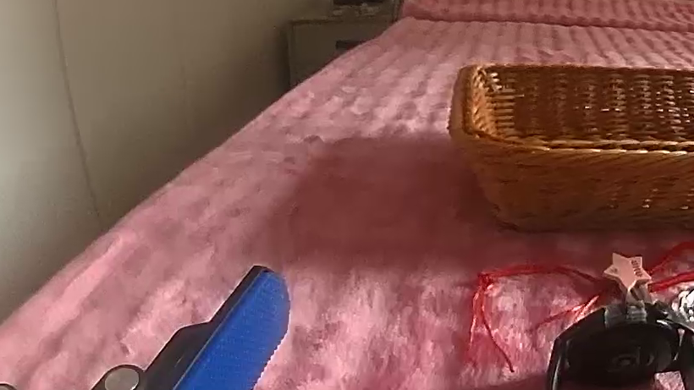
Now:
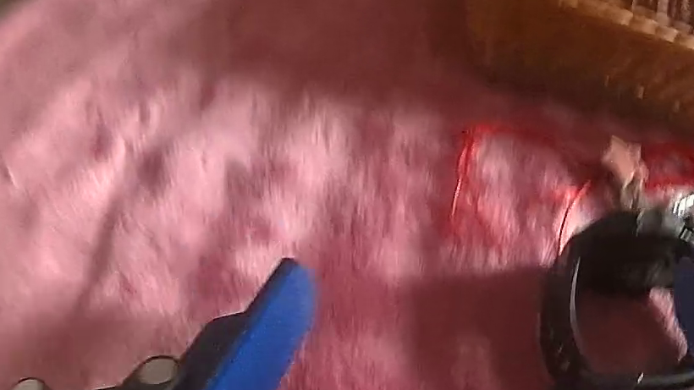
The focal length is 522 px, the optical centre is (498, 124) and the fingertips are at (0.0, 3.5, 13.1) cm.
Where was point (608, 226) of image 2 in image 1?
[583, 326]
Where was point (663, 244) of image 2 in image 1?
[647, 333]
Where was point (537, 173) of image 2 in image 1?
[547, 298]
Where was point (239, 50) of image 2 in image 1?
[299, 244]
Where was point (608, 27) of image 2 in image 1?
[581, 164]
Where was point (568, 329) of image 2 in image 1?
out of view
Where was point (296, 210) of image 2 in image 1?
[346, 355]
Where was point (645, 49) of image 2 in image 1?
[624, 170]
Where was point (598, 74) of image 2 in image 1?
[597, 203]
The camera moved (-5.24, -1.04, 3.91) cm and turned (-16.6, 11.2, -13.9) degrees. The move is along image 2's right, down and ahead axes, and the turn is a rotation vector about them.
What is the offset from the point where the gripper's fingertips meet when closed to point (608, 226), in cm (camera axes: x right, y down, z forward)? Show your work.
Match in image 1: (583, 326)
Lens distortion: small
Without the rotation = (583, 326) rotated by (16.6, -11.2, 13.9) degrees = (449, 167)
Parallax in x = 449 − 608 = -159 px
Pixels from centre = 449 − 498 = -49 px
Depth = (focal length × move right − pixels from centre × move ahead) / parallax = (522 × (-5.24) − (-49) × 3.91) / (-159) = (-2735.28 − (-191.59)) / (-159) = -2543.69 / (-159) = 16.0 cm
Right of the camera = (x − centre x) × depth / focal length = (608 − 498) × 16.0 / 522 = 3.4 cm
Down from the camera = (y − centre y) × depth / focal length = (226 − 124) × 16.0 / 522 = 3.1 cm
Offset = (right, down, depth) − fingertips = (3.4, 3.1, 16.0) − (0.0, 3.5, 13.1) = (3.4, -0.4, 2.9) cm
Between the fingers? no
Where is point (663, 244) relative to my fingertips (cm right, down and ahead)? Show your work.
Match in image 1: (647, 333)
Lens distortion: large, but it has little effect on this depth
Without the rotation = (647, 333) rotated by (16.6, -11.2, 13.9) degrees = (503, 184)
Parallax in x = 503 − 663 = -160 px
Pixels from centre = 503 − 498 = 5 px
Depth = (focal length × move right − pixels from centre × move ahead) / parallax = (522 × (-5.24) − 5 × 3.91) / (-160) = (-2735.28 − 19.55) / (-160) = -2754.83 / (-160) = 17.2 cm
Right of the camera ≈ 5.8 cm
Down from the camera ≈ 4.2 cm
Offset = (right, down, depth) − fingertips = (5.8, 4.2, 17.2) − (0.0, 3.5, 13.1) = (5.8, 0.7, 4.1) cm
Between the fingers? no
